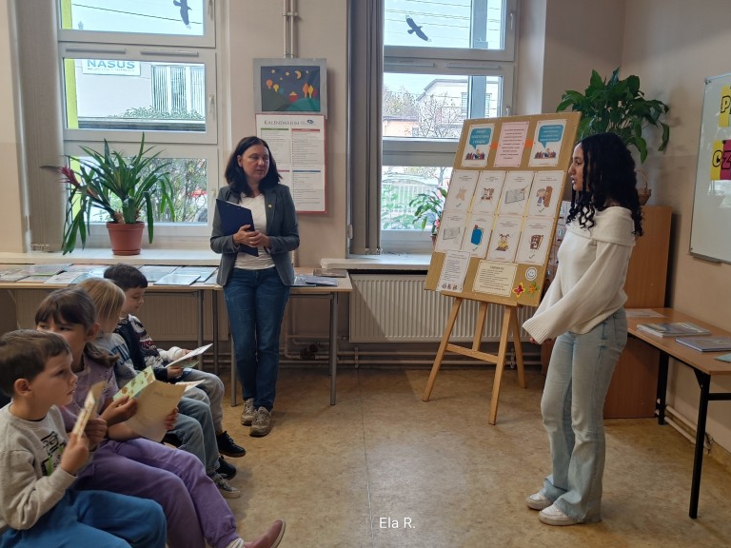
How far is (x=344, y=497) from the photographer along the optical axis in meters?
2.73

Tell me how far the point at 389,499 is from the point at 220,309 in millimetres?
2122

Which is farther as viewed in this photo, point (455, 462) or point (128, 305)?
point (455, 462)

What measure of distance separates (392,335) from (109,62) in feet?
8.67

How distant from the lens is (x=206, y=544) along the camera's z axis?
2.17 meters

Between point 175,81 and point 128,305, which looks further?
point 175,81

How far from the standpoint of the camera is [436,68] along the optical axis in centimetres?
461

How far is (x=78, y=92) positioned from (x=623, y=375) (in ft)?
12.9

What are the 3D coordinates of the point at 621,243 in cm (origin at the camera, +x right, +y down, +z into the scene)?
(92, -11, 229)

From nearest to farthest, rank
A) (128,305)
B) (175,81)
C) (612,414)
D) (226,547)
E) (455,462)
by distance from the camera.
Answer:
(226,547)
(128,305)
(455,462)
(612,414)
(175,81)

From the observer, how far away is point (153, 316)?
14.3 ft

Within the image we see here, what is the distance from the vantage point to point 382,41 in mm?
4328

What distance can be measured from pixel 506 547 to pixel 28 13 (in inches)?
163

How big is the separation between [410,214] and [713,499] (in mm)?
2749

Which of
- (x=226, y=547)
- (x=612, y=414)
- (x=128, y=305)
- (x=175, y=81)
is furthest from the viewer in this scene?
(x=175, y=81)

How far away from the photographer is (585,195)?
2.41 meters

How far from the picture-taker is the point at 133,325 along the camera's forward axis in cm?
263

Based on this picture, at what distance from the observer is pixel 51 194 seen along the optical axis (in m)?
4.32

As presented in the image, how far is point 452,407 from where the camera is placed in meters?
3.78

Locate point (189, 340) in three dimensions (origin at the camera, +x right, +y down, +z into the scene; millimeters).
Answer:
(-1181, 446, 4429)

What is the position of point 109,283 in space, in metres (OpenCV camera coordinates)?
(-0.85, 0.03, 2.20)

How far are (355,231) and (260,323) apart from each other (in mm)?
1309

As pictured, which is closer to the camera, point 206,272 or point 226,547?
point 226,547
